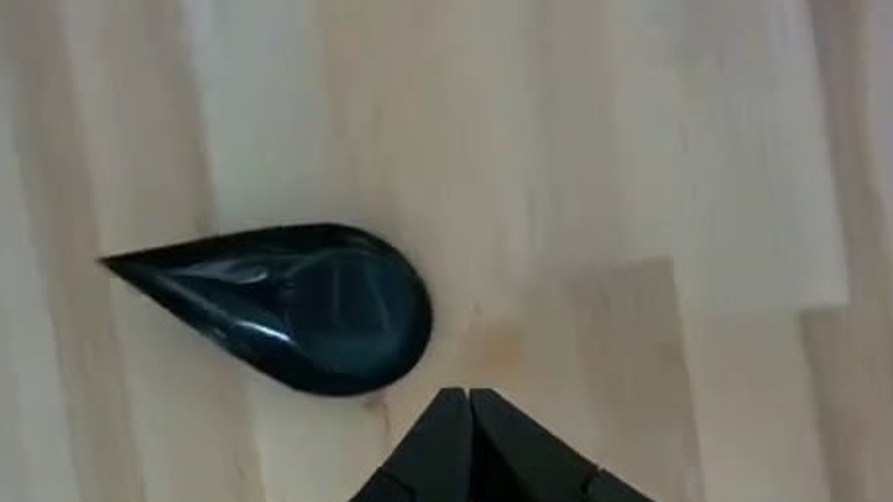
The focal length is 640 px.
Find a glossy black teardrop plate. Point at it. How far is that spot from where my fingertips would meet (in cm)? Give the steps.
Where the fingertips would meet: at (482, 421), depth ≈ 10.9 cm
Glossy black teardrop plate: at (302, 295), depth ≈ 18.2 cm
Ahead = object depth - fingertip depth = 18.2 - 10.9 = 7.3 cm
Right of the fingertips ≈ -4.4 cm
Down from the fingertips ≈ -2.4 cm
Total distance = √(ahead² + right² + down²) = √(7.3² + (-4.4)² + (-2.4)²) = 8.9 cm
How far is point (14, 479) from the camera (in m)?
0.226
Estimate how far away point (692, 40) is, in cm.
17.3
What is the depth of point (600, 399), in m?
0.182
